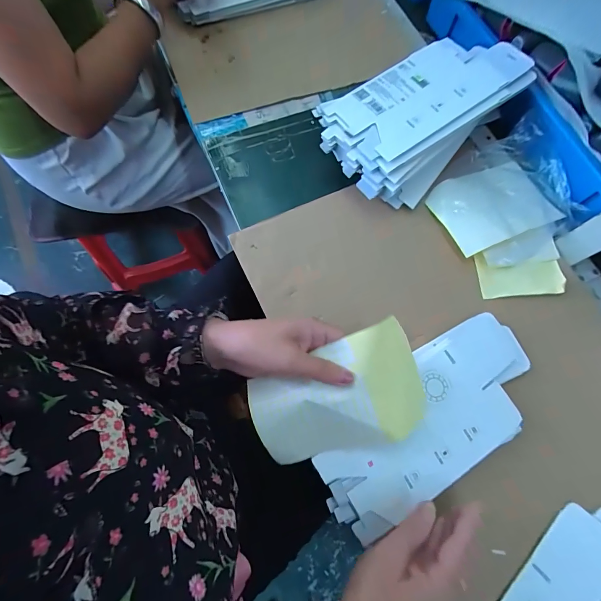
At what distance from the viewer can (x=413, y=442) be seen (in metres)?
0.37

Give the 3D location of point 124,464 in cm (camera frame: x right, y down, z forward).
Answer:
(-10.5, 9.8, 20.0)

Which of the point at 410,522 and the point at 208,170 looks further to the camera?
the point at 208,170

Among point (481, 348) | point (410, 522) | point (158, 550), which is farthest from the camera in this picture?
point (481, 348)

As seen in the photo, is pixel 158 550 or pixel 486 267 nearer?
pixel 158 550

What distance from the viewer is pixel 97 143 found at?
0.61 m

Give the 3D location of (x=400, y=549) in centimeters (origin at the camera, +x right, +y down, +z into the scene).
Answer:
(8.8, 22.1, 29.7)

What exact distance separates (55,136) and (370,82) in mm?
531

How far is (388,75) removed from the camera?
0.47 m

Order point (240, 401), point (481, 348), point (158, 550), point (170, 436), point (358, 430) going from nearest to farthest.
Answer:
1. point (158, 550)
2. point (170, 436)
3. point (358, 430)
4. point (481, 348)
5. point (240, 401)

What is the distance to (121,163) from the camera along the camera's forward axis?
64.4 cm

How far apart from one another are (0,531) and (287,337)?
21.4 cm

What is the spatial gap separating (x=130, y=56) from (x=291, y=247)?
420 millimetres

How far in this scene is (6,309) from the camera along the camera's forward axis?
0.27 m

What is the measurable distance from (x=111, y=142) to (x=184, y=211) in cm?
23.8

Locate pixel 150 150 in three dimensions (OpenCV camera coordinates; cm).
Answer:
(-29.6, -29.6, 66.5)

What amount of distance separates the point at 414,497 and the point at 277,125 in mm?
538

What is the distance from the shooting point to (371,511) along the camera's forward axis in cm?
34.9

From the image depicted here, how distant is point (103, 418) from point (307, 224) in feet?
1.11

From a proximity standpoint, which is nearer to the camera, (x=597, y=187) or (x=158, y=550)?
(x=158, y=550)

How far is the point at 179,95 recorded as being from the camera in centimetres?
52.9

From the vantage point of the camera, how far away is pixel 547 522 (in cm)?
37.1

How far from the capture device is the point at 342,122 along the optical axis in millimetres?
445
